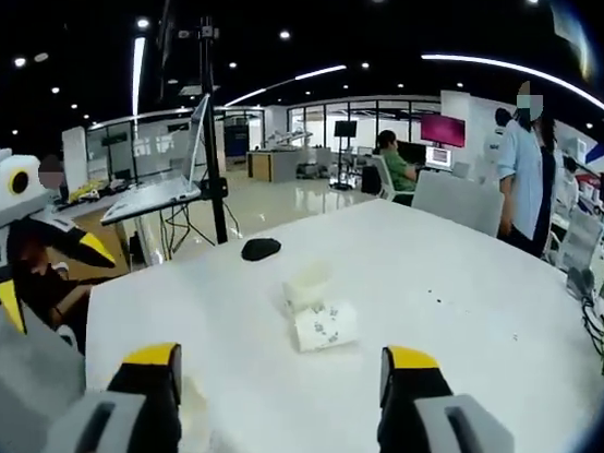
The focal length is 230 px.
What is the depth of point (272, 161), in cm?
468.8
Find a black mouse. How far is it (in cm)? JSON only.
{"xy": [257, 249], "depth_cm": 54.6}
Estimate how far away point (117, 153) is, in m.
4.78
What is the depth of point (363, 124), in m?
4.62
